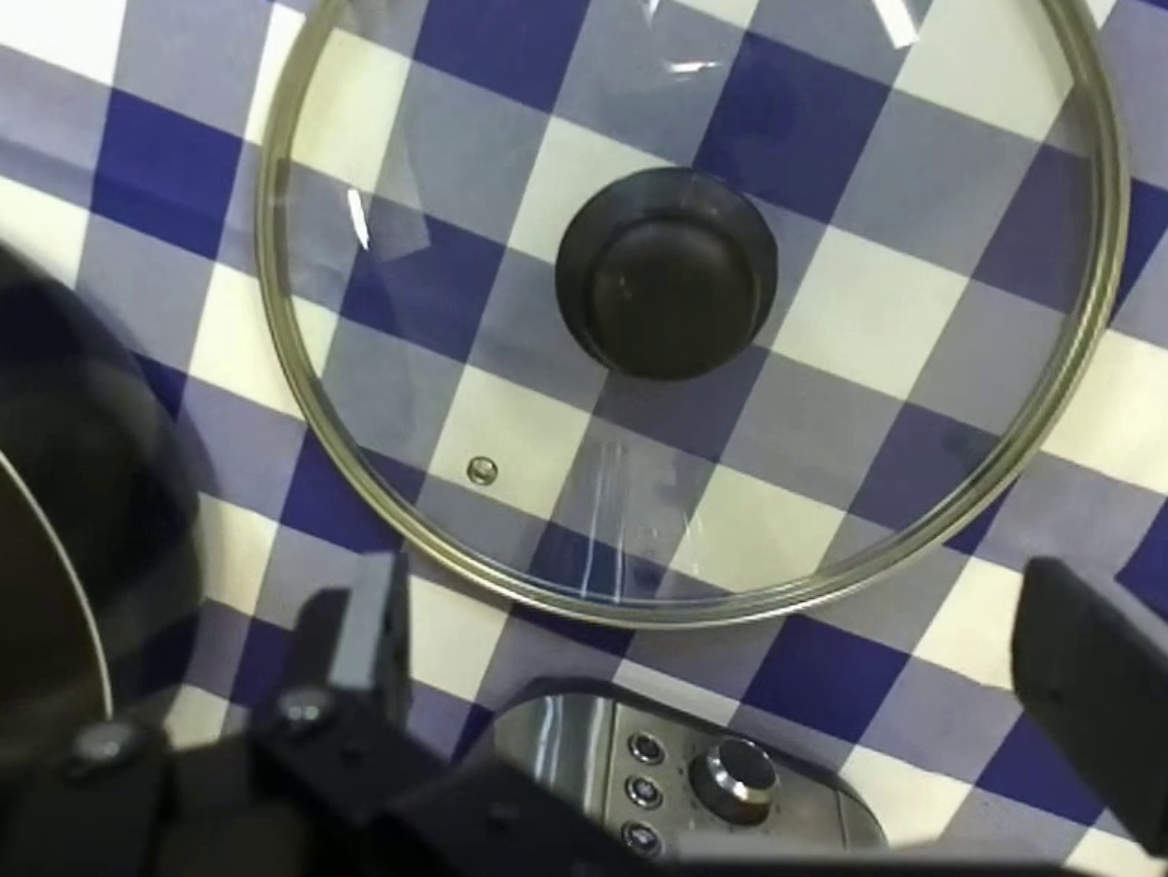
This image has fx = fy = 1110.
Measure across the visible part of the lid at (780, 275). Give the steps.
Physical size ≈ 24.9 cm
Endpoints: (261, 275), (1115, 275)
Size in the image = 1115 − 261 = 854 px
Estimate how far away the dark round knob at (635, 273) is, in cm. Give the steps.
Physical size ≈ 5.7 cm
Endpoints: (556, 273), (776, 273)
Size in the image = 776 − 556 = 220 px
Distance from the camera = focal length × physical size / size in the image = 1110 × 5.7 / 220 = 28.8 cm
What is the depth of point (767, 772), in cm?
36.3
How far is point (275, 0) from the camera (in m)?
0.320
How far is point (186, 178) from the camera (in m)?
0.344
